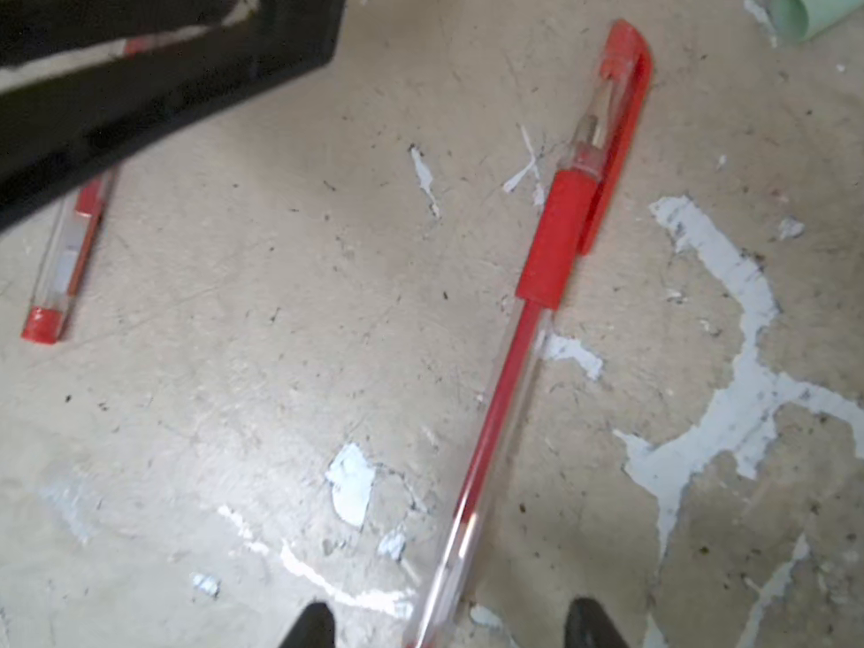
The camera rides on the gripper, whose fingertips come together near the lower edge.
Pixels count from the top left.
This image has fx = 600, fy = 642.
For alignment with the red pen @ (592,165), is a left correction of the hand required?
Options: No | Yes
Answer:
No
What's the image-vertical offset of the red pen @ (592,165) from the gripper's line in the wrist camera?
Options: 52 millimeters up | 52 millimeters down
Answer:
52 millimeters up
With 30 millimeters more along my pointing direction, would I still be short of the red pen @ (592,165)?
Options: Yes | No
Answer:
Yes
